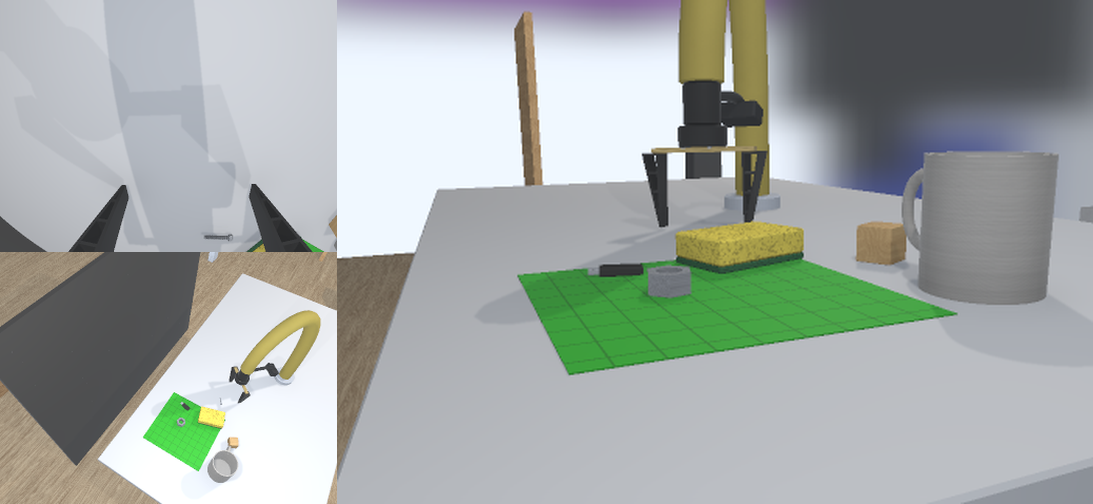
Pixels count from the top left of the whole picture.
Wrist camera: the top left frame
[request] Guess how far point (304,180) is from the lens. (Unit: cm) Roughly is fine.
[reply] about 16 cm
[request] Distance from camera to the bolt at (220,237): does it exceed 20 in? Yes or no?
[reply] no
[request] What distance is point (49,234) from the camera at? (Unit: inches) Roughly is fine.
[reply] about 9 in
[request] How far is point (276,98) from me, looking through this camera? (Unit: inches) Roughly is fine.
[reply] about 5 in
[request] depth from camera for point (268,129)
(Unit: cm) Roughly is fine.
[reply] about 14 cm
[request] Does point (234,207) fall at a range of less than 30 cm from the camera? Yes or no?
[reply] yes
